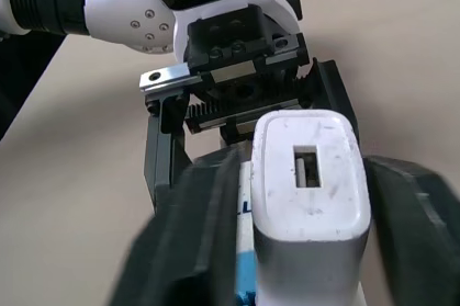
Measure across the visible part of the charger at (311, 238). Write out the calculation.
Physical size ~ 2.2 cm
Edges: (254, 238), (367, 238)
Size in the image = 367 - 254 = 113 px
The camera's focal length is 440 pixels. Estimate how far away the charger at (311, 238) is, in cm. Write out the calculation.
Depth = focal length * physical size / size in the image = 440 * 2.2 / 113 = 8.6 cm
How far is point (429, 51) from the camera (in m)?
0.27
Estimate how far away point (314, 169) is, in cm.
9.6
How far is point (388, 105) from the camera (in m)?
0.23
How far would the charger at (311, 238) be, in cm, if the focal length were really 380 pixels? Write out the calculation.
Depth = focal length * physical size / size in the image = 380 * 2.2 / 113 = 7.4 cm
